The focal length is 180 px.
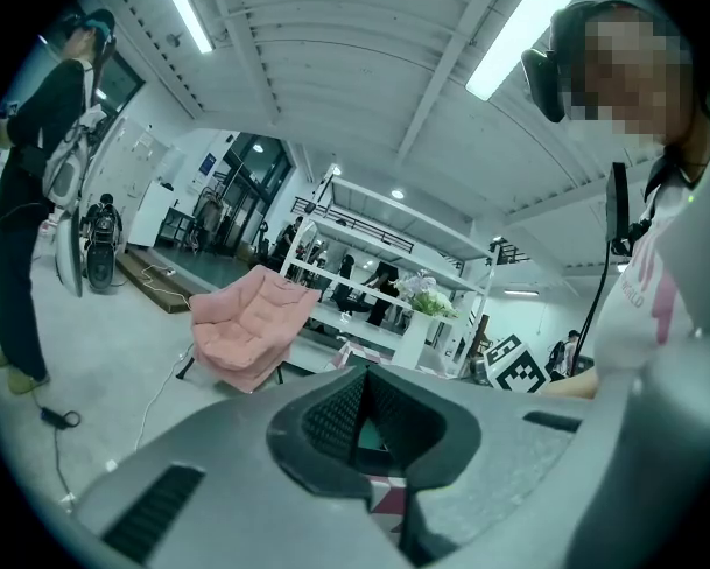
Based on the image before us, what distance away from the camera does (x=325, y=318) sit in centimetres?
161.5

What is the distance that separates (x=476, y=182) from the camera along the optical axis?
6.313 feet

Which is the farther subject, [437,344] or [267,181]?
[267,181]

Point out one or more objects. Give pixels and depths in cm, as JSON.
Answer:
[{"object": "pink armchair", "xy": [251, 327], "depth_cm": 117.8}]

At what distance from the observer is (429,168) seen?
2117 mm

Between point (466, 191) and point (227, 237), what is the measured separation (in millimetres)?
6426

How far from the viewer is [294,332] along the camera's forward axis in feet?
3.438

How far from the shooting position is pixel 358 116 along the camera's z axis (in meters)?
1.665

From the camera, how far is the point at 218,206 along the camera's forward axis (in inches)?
144.83

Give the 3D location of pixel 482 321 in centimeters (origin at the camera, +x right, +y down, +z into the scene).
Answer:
(354.2, 105.5, 422.5)

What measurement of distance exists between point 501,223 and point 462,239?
4.612 feet

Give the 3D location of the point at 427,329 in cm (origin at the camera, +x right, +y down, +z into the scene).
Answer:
(27.5, 17.4, 63.4)

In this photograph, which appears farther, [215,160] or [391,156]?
[215,160]

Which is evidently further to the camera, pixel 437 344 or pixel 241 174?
pixel 241 174

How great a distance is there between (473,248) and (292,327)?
1.927 metres

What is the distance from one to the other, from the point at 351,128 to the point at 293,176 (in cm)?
605.2

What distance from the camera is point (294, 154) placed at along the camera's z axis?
5.921 metres

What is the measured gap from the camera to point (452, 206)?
227.8 cm
